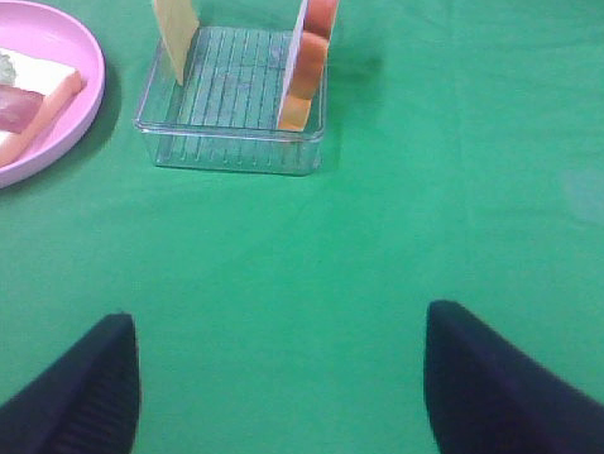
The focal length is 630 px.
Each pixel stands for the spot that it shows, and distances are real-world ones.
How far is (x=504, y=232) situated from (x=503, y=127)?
10.2 centimetres

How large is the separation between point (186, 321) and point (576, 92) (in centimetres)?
36.5

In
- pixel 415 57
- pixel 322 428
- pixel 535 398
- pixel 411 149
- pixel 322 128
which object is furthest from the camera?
pixel 415 57

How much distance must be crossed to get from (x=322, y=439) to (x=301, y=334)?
0.062 m

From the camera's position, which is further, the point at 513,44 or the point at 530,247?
the point at 513,44

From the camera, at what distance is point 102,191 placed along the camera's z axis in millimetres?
445

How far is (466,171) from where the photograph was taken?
18.45 inches

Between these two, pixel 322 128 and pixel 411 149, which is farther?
pixel 411 149

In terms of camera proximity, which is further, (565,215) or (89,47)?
(89,47)

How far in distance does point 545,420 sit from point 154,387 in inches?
12.30

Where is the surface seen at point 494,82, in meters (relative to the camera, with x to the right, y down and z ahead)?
(0.160, -0.120, 0.528)

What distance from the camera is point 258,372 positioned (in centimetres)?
37.2

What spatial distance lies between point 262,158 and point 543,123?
225 millimetres

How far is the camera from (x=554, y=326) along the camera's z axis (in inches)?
15.63

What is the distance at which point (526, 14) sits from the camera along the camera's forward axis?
585 millimetres

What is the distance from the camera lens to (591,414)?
3.25 inches

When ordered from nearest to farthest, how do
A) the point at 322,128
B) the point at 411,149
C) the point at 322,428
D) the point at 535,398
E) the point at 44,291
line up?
the point at 535,398 < the point at 322,428 < the point at 44,291 < the point at 322,128 < the point at 411,149

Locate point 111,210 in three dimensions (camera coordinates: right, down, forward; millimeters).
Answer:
(-133, -11, 436)

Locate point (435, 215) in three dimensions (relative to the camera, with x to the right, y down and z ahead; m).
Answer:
(0.092, -0.008, 0.443)

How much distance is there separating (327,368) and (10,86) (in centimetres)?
31.5

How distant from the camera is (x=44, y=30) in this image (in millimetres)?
527

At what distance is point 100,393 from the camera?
95mm

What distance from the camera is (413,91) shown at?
0.518 metres
